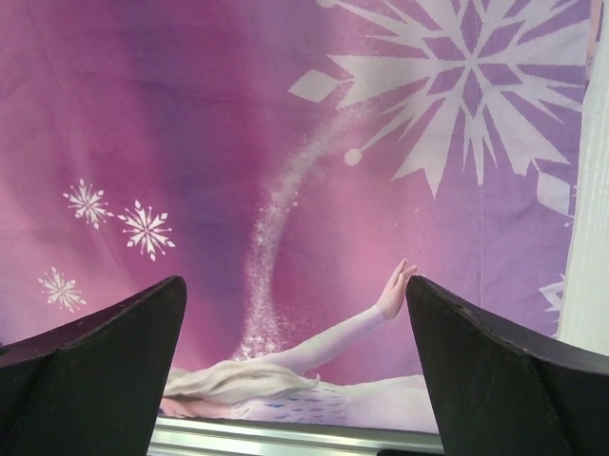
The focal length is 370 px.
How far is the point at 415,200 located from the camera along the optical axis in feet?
0.713

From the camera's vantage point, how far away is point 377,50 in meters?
0.187

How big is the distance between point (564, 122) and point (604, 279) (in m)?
0.100

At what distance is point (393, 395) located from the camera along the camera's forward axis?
0.290 meters

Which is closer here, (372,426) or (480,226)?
(480,226)

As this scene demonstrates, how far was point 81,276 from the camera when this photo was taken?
296 millimetres

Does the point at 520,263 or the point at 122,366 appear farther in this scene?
the point at 520,263

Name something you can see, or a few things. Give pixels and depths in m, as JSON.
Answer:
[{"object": "printed cartoon girl", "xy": [286, 365], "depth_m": 0.301}]

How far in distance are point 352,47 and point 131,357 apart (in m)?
0.171

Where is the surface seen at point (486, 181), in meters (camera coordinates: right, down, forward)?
(0.100, -0.027, 0.204)

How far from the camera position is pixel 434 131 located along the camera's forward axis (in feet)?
0.651

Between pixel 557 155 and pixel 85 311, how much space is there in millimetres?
357

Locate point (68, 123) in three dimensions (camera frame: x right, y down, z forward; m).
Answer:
(-0.153, -0.070, 0.240)

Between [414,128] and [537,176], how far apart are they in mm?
70

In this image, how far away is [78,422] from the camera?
78mm

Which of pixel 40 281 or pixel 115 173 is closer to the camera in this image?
pixel 115 173

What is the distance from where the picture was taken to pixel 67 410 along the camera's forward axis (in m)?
0.074

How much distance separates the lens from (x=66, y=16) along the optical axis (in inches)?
8.31
